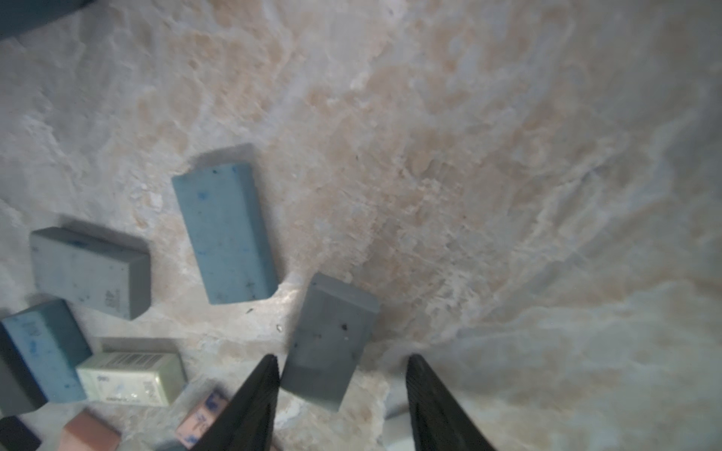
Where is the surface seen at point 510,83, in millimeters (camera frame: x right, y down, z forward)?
(48, -38, 73)

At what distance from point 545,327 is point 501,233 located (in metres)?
0.04

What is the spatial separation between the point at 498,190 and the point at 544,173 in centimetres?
1.3

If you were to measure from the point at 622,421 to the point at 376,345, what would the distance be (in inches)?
3.64

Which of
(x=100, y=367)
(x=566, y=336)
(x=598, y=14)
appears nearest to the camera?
(x=598, y=14)

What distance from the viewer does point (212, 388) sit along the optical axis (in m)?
0.12

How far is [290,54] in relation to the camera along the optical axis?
79mm

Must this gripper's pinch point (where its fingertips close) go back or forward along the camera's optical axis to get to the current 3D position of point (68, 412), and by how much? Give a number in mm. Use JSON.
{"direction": "forward", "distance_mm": 42}

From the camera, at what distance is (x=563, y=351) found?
9.0cm

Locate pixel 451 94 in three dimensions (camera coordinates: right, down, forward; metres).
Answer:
(0.032, -0.037, 0.076)

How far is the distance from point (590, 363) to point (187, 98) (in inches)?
6.48

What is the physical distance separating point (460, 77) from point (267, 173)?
2.64 inches

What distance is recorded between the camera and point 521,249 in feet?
0.27

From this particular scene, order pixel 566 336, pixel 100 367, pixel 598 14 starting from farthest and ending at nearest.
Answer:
1. pixel 100 367
2. pixel 566 336
3. pixel 598 14

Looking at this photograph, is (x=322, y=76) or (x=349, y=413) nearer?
(x=322, y=76)

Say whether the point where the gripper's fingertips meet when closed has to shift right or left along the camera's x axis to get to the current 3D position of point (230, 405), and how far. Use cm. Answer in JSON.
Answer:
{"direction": "left", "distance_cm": 3.2}

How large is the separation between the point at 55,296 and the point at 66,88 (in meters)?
0.09

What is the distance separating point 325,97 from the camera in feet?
0.26

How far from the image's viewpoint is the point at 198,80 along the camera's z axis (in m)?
0.09

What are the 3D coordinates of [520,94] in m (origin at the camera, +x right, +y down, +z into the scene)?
(0.051, -0.035, 0.073)

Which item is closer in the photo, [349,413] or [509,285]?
[509,285]

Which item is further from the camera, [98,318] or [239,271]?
[98,318]

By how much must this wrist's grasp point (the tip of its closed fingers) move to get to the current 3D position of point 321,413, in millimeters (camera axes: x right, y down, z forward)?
(-11, 27, 16)

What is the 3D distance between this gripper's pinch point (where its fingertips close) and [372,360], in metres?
0.01

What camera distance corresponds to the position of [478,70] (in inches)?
2.89

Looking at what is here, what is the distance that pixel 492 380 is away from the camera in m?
0.10

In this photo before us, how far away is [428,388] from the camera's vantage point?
7.4cm
